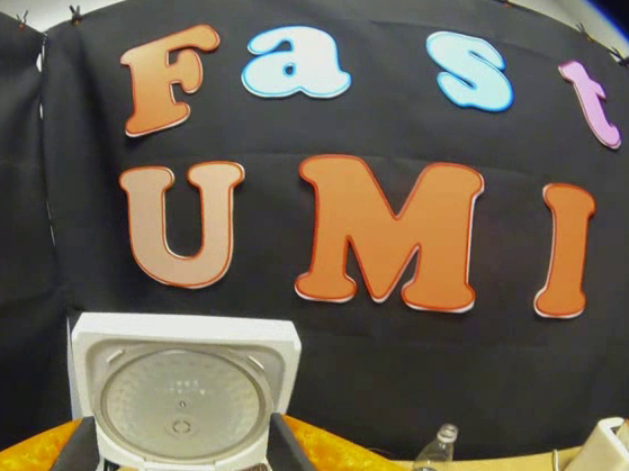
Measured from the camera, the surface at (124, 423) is 12.9 inches away.
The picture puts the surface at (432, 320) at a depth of 26.6 inches.
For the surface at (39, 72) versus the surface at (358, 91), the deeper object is the surface at (39, 72).
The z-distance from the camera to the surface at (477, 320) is 26.1 inches.
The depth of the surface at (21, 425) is 21.9 inches.
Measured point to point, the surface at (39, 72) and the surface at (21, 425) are 48.9 inches apart.
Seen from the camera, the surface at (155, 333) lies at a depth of 11.9 inches.
